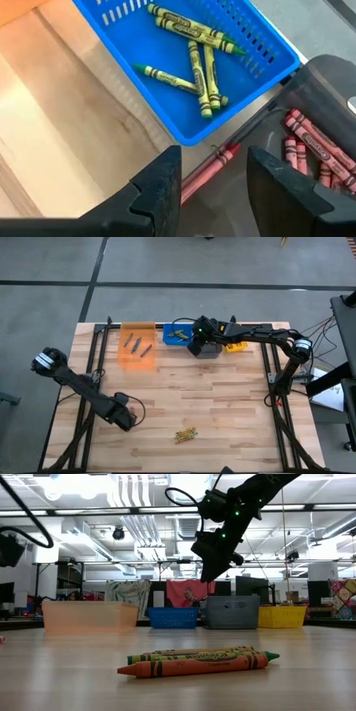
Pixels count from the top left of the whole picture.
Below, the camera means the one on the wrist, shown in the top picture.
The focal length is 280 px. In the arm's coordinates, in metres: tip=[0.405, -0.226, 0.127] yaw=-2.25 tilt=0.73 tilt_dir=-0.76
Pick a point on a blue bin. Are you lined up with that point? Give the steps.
Blue bin: pixel (177, 13)
Going straight down, the gripper lands at: (195, 191)
Gap right in the picture ≈ -0.019 m
Gap up in the picture ≈ 0.166 m
Picture right, in the arm's axes = (cos(yaw), sin(yaw)) = (cos(-2.25), sin(-2.25)) = (-0.628, -0.778)
Picture up, in the arm's axes = (-sin(yaw), cos(yaw)) = (0.778, -0.628)
Move = gap right · picture right + gap up · picture up = -0.019 · (-0.628, -0.778) + 0.166 · (0.778, -0.628) = (0.141, -0.089) m
New position = tip + move = (0.405, -0.226) + (0.141, -0.089) = (0.546, -0.315) m
Distance to move = √(0.141² + (-0.089)²) = 0.167 m
Lined up (within 0.02 m)? 0.167 ≥ 0.02, so no
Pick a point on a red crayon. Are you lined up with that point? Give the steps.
Red crayon: pixel (223, 155)
Going straight down, the gripper lands at: (195, 191)
Gap right in the picture ≈ 0.022 m
Gap up in the picture ≈ 0.030 m
Picture right, in the arm's axes = (cos(yaw), sin(yaw)) = (cos(-2.25), sin(-2.25)) = (-0.628, -0.778)
Picture up, in the arm's axes = (-sin(yaw), cos(yaw)) = (0.778, -0.628)
Move = gap right · picture right + gap up · picture up = 0.022 · (-0.628, -0.778) + 0.030 · (0.778, -0.628) = (0.010, -0.036) m
New position = tip + move = (0.405, -0.226) + (0.010, -0.036) = (0.415, -0.262) m
Distance to move = √(0.010² + (-0.036)²) = 0.037 m
Lined up (within 0.02 m)? 0.037 ≥ 0.02, so no
